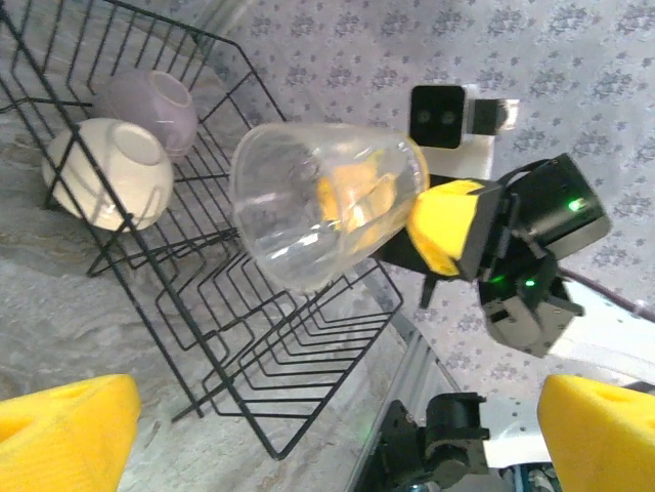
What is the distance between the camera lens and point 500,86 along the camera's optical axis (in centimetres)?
64.1

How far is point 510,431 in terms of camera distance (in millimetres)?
436

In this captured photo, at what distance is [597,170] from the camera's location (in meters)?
0.625

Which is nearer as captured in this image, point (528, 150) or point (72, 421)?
point (72, 421)

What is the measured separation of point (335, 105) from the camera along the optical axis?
753 millimetres

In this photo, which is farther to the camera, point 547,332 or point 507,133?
point 507,133

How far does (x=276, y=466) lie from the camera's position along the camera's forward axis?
0.408 meters

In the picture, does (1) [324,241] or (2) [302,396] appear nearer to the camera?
(1) [324,241]

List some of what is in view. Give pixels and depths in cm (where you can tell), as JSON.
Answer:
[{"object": "lilac bowl", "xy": [154, 103], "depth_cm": 42.7}, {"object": "cream bowl", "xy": [107, 174]}]

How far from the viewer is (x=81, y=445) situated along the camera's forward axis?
0.075 m

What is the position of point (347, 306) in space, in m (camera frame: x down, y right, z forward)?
(0.099, 0.025, 0.662)

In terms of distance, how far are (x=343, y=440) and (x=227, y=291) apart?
23.4 centimetres

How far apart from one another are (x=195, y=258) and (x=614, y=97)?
636mm

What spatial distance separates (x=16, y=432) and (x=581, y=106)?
736 mm

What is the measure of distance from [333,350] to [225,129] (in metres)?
0.394

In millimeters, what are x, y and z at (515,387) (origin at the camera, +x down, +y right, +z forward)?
(274, 356, 775)

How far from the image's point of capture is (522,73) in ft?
2.052

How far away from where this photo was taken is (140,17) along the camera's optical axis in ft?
2.126
